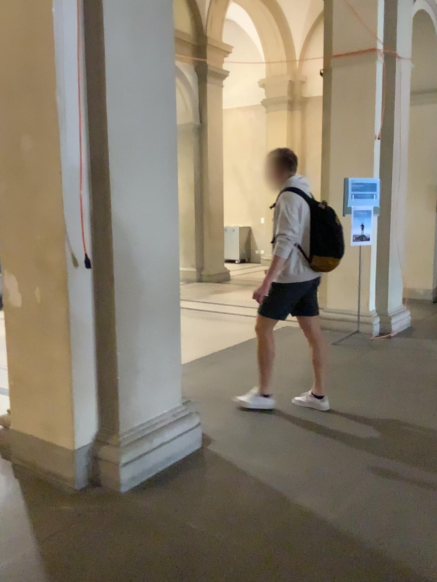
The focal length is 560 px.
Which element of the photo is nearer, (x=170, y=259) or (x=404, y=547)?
(x=404, y=547)

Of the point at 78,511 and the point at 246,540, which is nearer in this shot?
the point at 246,540

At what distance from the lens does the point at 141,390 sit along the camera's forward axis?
127 inches

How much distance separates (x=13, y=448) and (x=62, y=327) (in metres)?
0.94

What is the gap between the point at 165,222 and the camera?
10.6ft

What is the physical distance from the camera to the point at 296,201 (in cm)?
386

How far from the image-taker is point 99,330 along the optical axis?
9.84 feet

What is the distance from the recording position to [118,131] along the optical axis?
113 inches

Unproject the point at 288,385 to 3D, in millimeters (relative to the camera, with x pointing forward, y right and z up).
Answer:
(4571, 576, -777)

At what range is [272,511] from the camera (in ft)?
9.12

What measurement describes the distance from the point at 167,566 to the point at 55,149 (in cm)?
206

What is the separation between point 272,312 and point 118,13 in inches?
83.5

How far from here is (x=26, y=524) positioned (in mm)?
2695

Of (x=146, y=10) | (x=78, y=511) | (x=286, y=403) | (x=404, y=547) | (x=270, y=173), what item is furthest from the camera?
(x=286, y=403)

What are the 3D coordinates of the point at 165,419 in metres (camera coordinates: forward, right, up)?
(3.37, -0.32, -0.78)

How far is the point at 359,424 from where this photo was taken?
12.6 ft

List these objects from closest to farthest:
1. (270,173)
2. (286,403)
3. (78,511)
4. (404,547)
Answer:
(404,547), (78,511), (270,173), (286,403)

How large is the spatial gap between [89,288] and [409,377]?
9.94ft

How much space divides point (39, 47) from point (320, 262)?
7.16 ft

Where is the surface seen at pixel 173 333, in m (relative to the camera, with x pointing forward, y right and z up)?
(3.40, -0.28, -0.26)

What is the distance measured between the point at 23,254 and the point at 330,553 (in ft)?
7.01

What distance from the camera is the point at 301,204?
384 centimetres

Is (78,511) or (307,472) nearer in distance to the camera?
(78,511)
